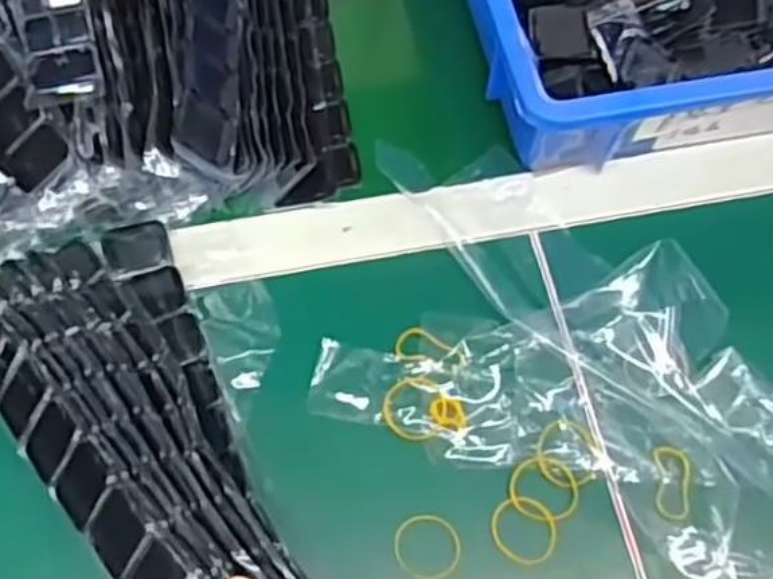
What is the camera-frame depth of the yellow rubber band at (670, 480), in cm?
44.8
